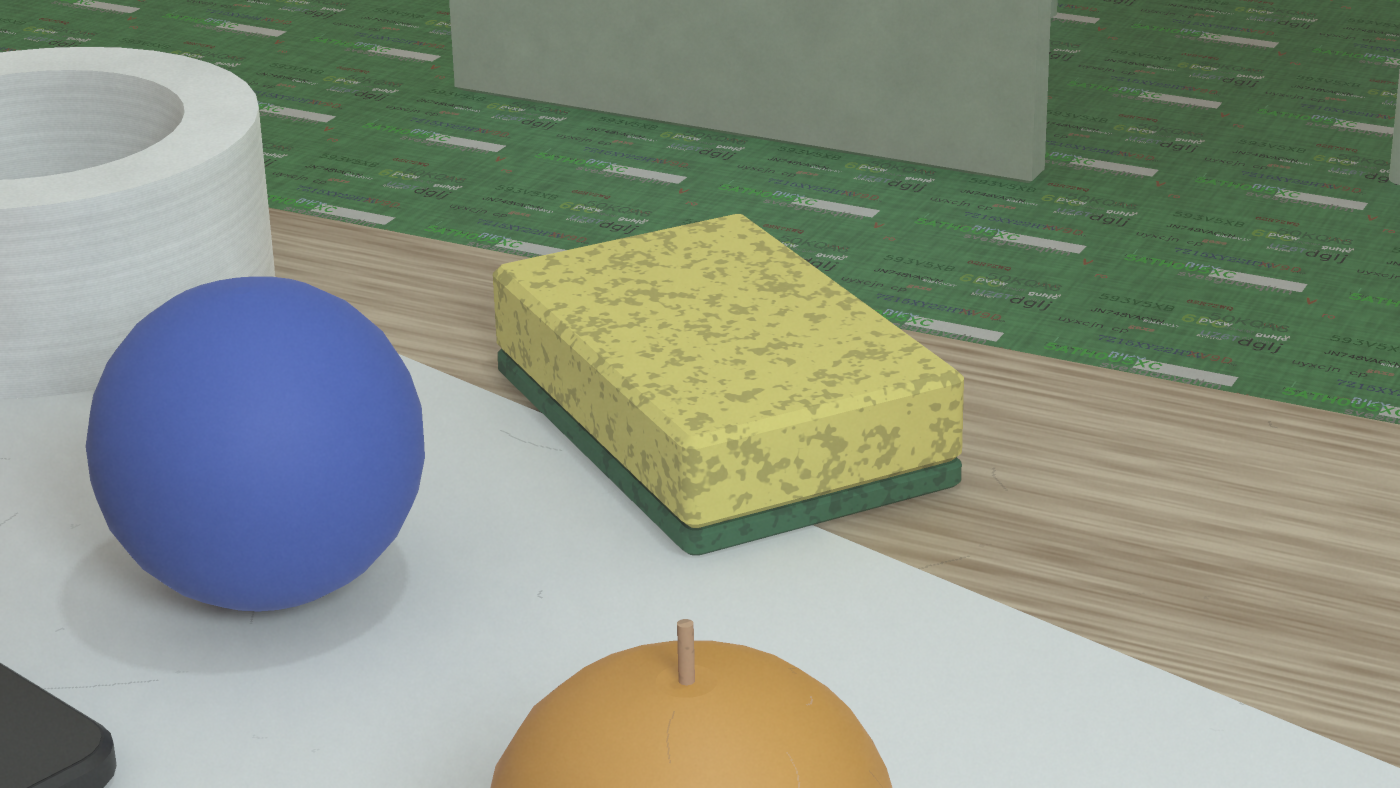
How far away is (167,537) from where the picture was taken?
0.516m

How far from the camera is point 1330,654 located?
1.727ft

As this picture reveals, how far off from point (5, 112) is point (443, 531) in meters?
0.205

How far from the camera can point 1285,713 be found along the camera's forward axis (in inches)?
20.01

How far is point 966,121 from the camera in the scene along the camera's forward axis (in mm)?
2373

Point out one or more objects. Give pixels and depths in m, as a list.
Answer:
- ball (255, 443): 0.509 m

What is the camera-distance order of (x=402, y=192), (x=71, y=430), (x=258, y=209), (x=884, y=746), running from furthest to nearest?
(x=402, y=192)
(x=258, y=209)
(x=71, y=430)
(x=884, y=746)

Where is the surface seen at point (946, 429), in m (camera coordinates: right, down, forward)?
(0.053, 0.008, 0.581)

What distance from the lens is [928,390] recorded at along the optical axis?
57.4cm

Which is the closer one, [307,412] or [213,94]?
[307,412]

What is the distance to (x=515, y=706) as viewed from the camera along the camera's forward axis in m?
0.515

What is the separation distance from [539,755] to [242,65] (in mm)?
2356

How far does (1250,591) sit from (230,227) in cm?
26.1

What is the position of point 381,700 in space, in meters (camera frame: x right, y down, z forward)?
(-0.061, 0.059, 0.518)

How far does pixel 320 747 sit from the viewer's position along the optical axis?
0.504 m

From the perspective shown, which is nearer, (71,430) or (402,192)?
(71,430)

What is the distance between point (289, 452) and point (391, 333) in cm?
15.9

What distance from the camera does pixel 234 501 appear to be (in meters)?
0.510
